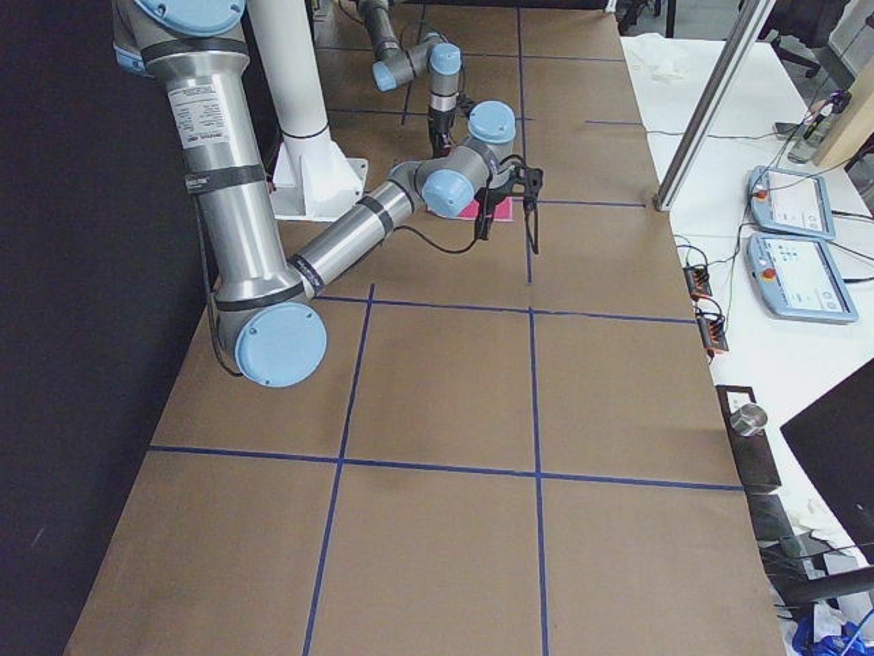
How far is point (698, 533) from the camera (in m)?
0.942
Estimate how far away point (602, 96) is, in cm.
177.9
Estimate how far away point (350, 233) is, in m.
0.848
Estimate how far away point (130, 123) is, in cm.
99.5
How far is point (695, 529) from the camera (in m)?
0.946
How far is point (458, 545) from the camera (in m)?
0.932
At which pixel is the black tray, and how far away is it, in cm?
(753, 461), 106.1 cm
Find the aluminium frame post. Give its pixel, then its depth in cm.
(747, 25), 102.4 cm
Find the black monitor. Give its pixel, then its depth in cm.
(832, 442), 89.0 cm
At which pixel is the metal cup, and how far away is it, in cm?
(750, 418), 109.6 cm
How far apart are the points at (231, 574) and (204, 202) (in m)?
0.674
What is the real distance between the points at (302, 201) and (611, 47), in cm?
140.0
